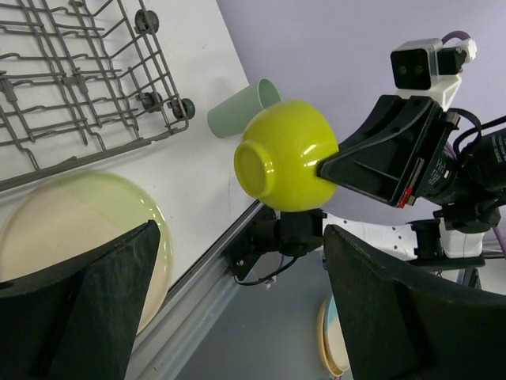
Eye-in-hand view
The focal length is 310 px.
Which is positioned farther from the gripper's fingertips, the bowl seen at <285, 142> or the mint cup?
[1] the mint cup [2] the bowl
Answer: [1] the mint cup
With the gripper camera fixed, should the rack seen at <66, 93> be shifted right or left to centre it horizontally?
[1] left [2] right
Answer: [2] right
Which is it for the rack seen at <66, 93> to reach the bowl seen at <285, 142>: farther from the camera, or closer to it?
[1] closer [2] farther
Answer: [1] closer
